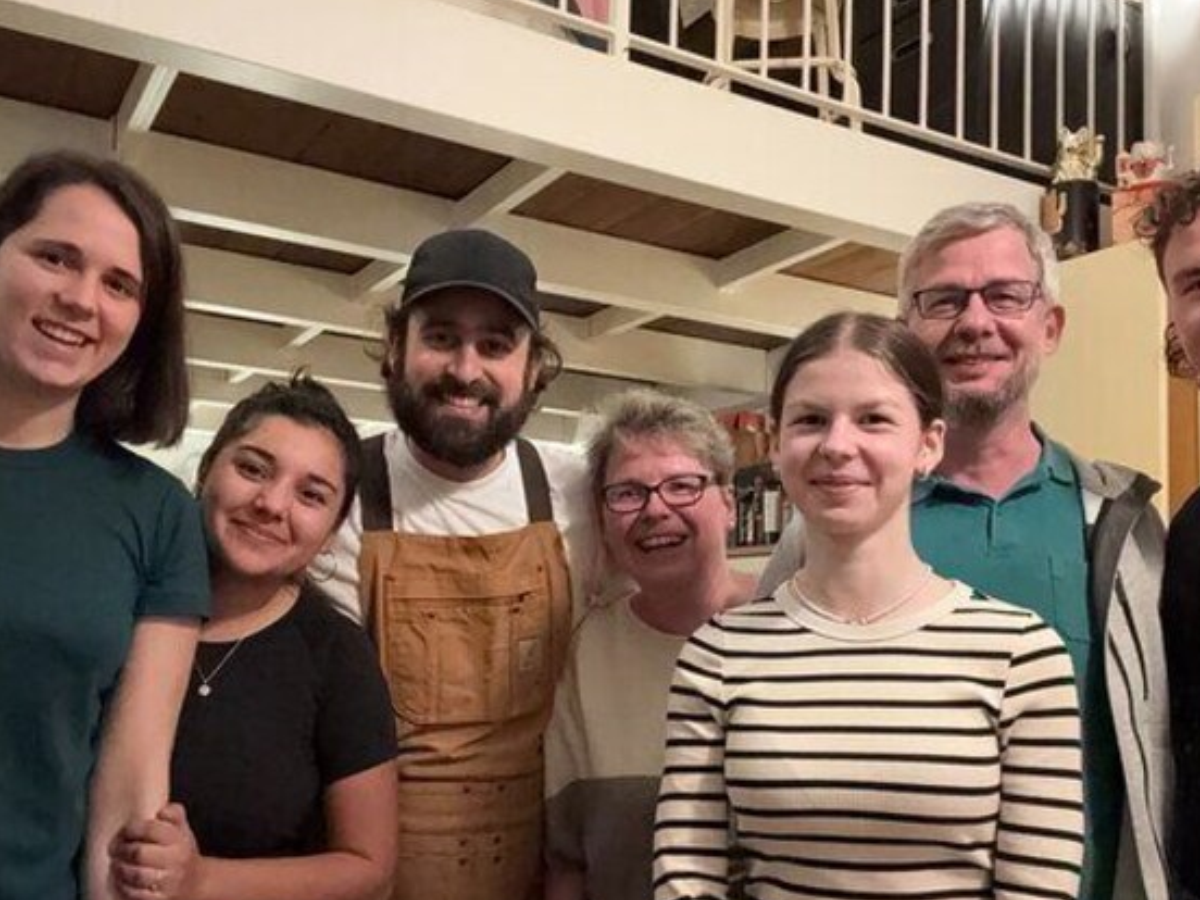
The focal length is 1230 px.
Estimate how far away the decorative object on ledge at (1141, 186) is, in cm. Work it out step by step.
Edge pixels: (1146, 140), (1134, 239)
Actual size ~ 24.3 cm
Size in pixels = sqrt((1146 - 1134)**2 + (239 - 140)**2) = 100 px
Depth = focal length * actual size / size in pixels = 1230 * 24.3 / 100 = 298.9 cm
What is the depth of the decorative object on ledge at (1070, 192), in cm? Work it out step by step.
Edge pixels: (1073, 129), (1073, 257)
Actual size ~ 33.2 cm
Size in pixels = 257 - 129 = 128 px
Depth = focal length * actual size / size in pixels = 1230 * 33.2 / 128 = 319.0 cm
